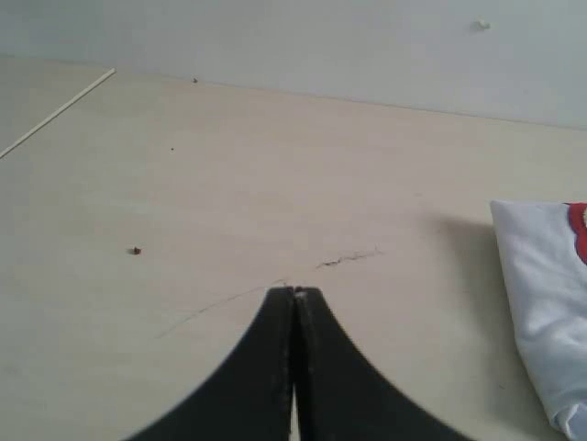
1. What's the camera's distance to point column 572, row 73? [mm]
approx. 612 millimetres
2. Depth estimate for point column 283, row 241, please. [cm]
approx. 40.3 centimetres
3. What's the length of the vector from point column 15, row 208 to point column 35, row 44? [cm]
approx. 37.5 centimetres
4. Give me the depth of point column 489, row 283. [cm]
approx. 37.6 centimetres
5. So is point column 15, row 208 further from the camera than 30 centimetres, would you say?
yep
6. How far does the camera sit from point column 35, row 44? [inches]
approx. 26.6 inches
